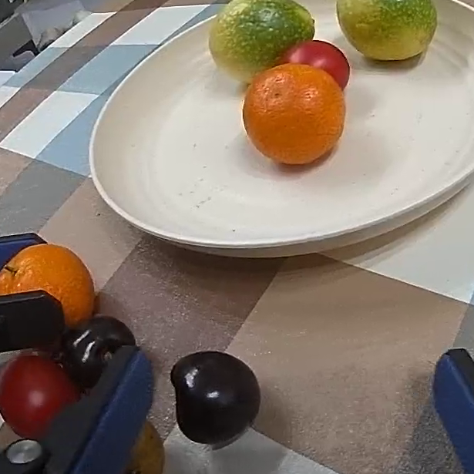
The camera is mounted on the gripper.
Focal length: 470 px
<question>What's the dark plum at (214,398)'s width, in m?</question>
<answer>0.026 meters wide.</answer>
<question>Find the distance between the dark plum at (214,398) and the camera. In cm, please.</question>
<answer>About 12.9 centimeters from the camera.</answer>
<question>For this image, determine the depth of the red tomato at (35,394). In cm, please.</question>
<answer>Estimated at 12.3 centimeters.</answer>
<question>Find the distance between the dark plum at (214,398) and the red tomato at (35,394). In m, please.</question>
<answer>Best guess: 0.056 meters.</answer>
